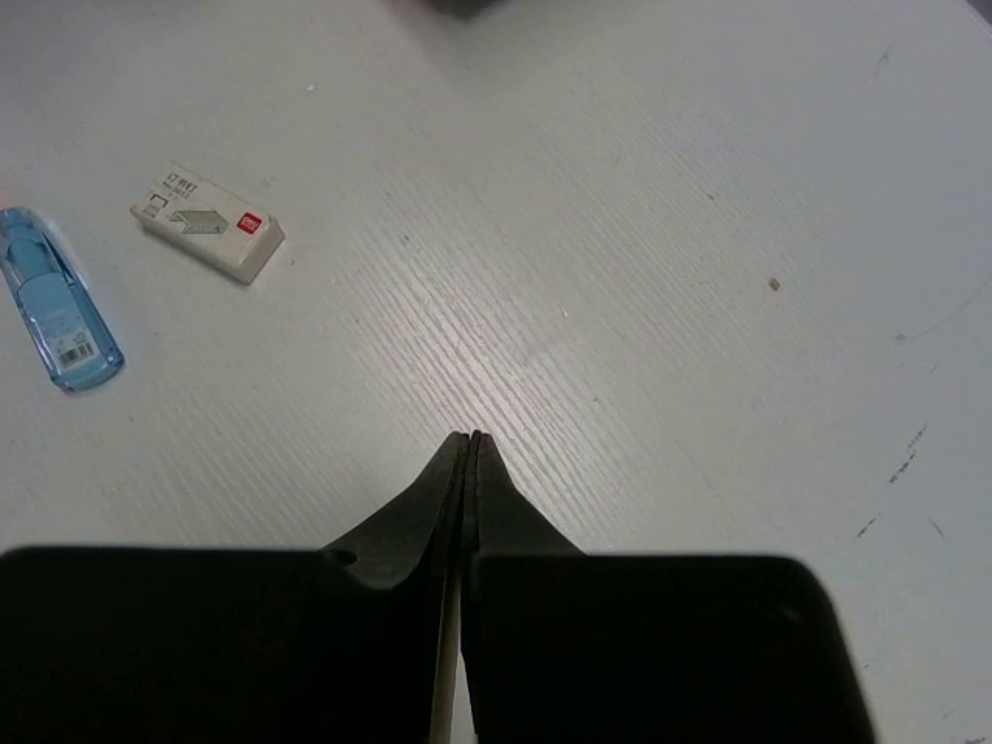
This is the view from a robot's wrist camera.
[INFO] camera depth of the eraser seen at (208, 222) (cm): 26.2
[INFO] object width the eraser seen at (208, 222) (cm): 3.2
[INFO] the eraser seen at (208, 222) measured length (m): 0.057
